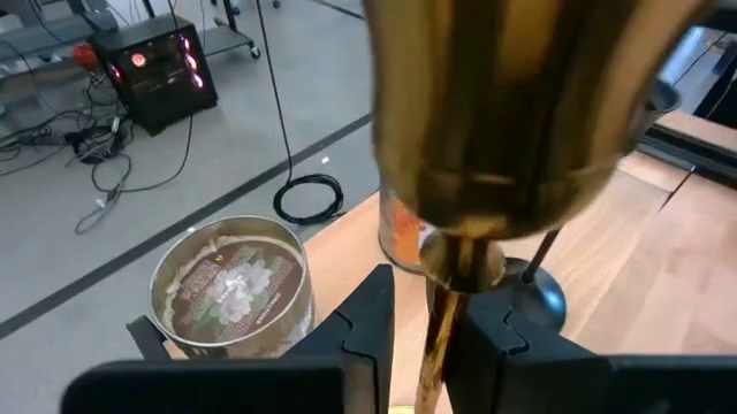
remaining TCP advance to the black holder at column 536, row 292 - 11.6 centimetres
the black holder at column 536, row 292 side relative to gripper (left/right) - Right
